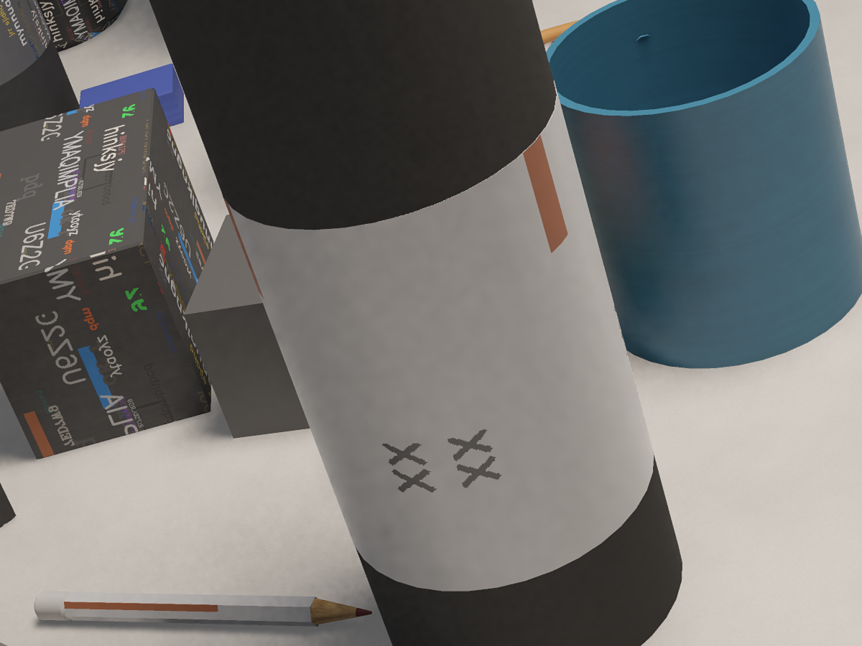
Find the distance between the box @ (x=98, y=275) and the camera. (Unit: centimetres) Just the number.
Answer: 69.6
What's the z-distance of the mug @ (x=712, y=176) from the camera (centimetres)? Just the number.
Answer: 63.0
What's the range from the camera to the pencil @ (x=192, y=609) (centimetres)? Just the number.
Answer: 62.8
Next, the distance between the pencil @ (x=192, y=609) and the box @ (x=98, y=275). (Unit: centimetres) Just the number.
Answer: 12.9
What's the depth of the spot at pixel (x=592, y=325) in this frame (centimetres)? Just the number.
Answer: 52.9
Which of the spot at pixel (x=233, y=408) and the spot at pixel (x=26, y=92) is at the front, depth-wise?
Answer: spot at pixel (x=233, y=408)
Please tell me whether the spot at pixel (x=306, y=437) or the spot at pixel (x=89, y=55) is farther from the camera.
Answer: spot at pixel (x=89, y=55)
